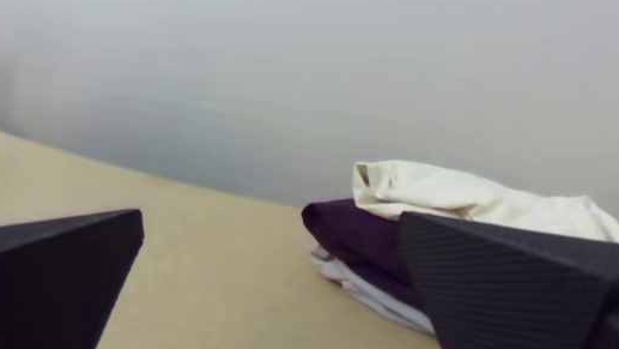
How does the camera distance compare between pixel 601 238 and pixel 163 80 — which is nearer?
pixel 601 238

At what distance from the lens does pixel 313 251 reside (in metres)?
0.428

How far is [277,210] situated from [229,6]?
1.157 ft

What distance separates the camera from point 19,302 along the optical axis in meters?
0.054

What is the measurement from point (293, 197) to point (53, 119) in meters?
0.565

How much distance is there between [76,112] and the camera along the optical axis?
76.7 cm

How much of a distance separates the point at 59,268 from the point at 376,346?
0.323 meters

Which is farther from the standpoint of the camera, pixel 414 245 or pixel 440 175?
pixel 440 175

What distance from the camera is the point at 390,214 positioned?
0.373 metres

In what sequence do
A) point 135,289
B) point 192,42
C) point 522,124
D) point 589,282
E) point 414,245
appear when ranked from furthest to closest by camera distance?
point 192,42 → point 522,124 → point 135,289 → point 414,245 → point 589,282

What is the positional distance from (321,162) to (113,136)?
1.389 ft

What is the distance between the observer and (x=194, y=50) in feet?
2.241

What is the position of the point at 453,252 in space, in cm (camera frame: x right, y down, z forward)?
(3.1, 1.7, 8.4)

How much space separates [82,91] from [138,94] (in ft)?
0.486

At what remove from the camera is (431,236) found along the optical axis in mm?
93

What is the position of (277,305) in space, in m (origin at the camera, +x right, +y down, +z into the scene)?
(-0.029, 0.126, 0.382)

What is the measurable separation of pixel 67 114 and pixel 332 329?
2.400 ft

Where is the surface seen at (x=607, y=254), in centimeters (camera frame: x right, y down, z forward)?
(4.8, 1.5, 5.3)

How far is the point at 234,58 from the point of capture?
0.675 m

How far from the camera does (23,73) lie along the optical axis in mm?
771

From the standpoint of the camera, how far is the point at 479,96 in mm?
621

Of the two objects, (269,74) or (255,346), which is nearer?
(255,346)

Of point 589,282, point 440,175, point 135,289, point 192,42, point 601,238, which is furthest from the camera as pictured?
point 192,42
